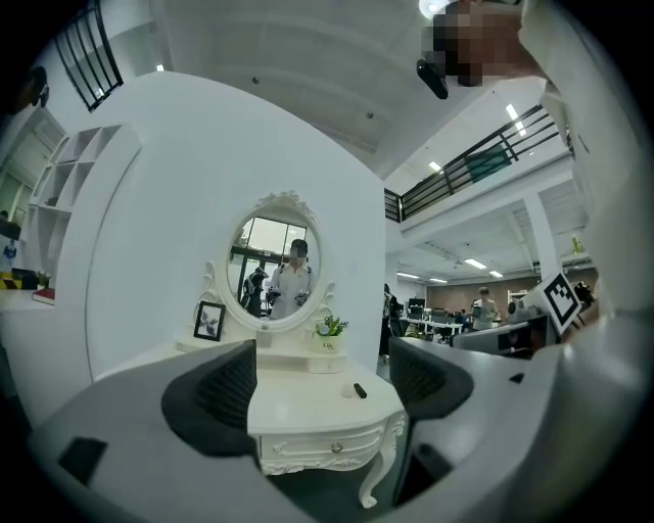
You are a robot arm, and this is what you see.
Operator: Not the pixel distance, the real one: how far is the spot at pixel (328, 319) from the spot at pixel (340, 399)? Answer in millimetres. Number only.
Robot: 344
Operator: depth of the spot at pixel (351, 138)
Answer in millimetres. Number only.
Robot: 4344
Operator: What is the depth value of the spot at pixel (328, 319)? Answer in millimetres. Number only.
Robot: 692
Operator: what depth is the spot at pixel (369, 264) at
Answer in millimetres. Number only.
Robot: 968
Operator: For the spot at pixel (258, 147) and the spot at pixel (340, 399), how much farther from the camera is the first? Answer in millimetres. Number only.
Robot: 414
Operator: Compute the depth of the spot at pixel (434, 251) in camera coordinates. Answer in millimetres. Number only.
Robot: 3998
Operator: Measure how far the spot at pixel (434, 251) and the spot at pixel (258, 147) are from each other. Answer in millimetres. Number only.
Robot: 4827
